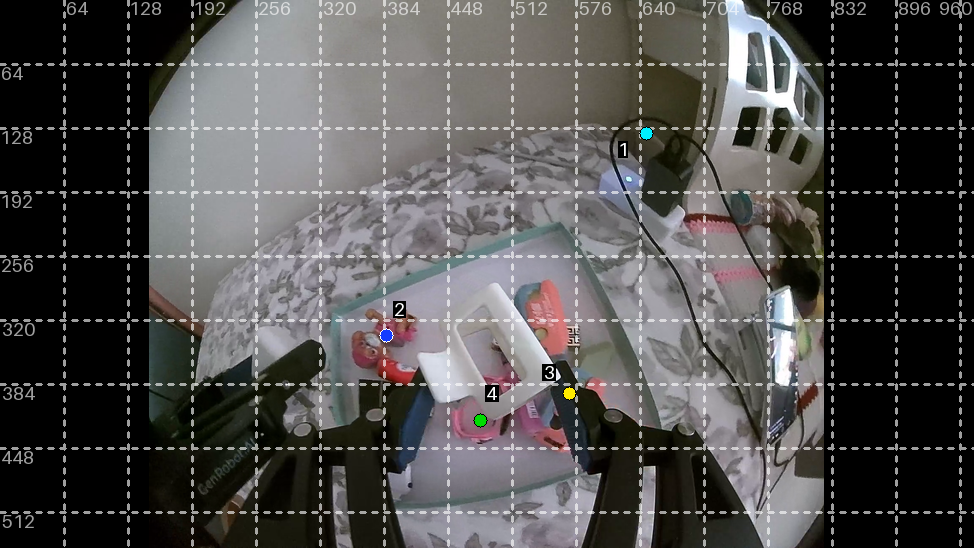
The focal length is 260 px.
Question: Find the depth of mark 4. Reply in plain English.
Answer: Mark 4 sits 21.6cm from the camera.

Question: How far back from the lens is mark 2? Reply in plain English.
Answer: From where the picture was taken, mark 2 is about 24.8cm away.

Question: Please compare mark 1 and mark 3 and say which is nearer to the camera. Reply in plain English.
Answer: Of mark 1 and mark 3, the lower depth value goes to mark 3.

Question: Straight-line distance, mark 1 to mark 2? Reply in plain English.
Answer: Mark 1 and mark 2 are 54.4cm apart.

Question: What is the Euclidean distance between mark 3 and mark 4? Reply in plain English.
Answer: The actual distance between mark 3 and mark 4 is close to 15.6cm.

